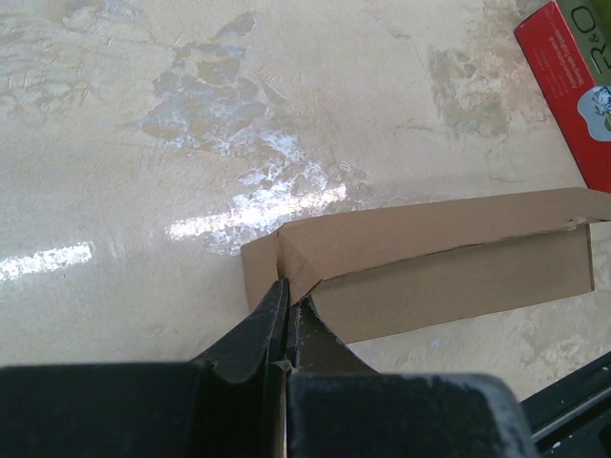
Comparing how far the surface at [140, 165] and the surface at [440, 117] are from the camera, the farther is the surface at [440, 117].
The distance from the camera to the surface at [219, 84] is 25.0 centimeters.
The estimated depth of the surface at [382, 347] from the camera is 26.2 centimeters.
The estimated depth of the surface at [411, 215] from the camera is 16.4 centimeters.
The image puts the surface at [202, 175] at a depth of 23.9 centimeters.
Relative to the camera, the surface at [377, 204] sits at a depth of 27.7 centimeters.
